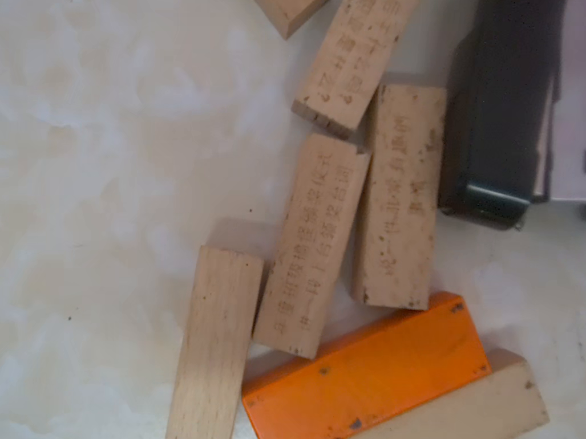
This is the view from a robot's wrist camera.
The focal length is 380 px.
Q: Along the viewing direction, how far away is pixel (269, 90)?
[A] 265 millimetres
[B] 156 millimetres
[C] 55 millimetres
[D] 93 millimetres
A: B
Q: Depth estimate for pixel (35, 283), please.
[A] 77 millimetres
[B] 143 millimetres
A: B
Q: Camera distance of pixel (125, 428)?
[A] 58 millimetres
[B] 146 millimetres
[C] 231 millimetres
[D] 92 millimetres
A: B
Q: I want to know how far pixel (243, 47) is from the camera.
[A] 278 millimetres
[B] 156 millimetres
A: B
